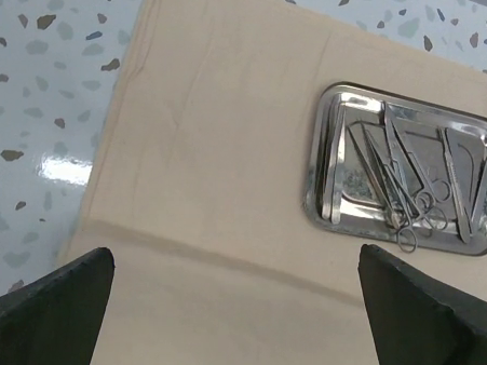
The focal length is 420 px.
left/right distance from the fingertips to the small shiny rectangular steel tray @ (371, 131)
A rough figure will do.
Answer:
Right by 5 inches.
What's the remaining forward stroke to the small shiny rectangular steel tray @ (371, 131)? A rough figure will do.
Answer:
11 inches.
